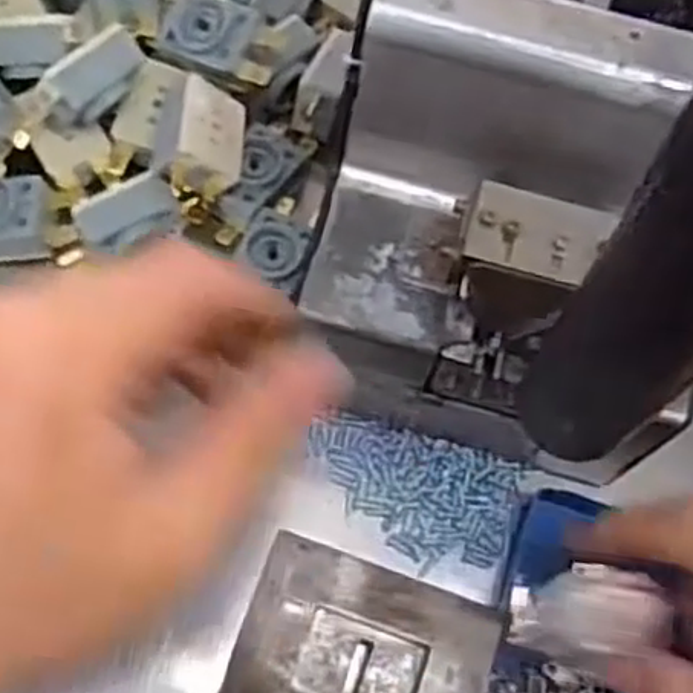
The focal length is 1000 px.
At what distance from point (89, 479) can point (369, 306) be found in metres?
0.111

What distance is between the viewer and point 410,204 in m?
0.317

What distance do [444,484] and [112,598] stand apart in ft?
0.506

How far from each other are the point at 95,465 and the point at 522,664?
18.2 cm

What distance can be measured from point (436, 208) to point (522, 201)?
0.036 m

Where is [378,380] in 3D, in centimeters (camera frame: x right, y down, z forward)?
(1.1, 1.1, 33.8)

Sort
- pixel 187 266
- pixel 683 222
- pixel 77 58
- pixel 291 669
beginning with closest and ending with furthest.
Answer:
pixel 683 222, pixel 187 266, pixel 291 669, pixel 77 58

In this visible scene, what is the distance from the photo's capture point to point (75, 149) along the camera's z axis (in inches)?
15.14

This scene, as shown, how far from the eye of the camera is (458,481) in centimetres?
36.2

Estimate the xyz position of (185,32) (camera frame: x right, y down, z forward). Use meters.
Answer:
(-0.061, -0.119, 0.383)

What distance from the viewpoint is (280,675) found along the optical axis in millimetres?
310

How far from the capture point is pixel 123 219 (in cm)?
37.6

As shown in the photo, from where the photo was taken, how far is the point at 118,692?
0.329 metres

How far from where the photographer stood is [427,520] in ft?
1.173

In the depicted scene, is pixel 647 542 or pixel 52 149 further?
pixel 52 149

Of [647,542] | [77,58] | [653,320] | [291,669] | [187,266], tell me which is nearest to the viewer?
[653,320]

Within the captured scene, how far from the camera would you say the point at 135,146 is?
0.390 meters

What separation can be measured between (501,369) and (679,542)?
7.3cm

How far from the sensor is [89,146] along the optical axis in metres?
0.387

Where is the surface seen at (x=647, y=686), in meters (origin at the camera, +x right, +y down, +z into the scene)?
(0.082, 0.093, 0.272)

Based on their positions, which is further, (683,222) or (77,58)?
(77,58)

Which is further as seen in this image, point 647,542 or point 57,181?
point 57,181

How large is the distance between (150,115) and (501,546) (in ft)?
0.688
